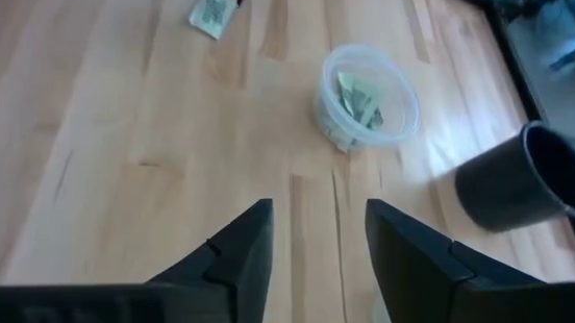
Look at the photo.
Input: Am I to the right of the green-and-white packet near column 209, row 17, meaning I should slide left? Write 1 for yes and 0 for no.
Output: 1
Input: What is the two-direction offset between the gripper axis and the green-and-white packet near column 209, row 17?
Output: 9.6 centimeters to the left / 7.1 centimeters up
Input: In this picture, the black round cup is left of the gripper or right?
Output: right
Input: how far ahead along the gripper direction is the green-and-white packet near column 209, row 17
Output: around 27.0 centimeters
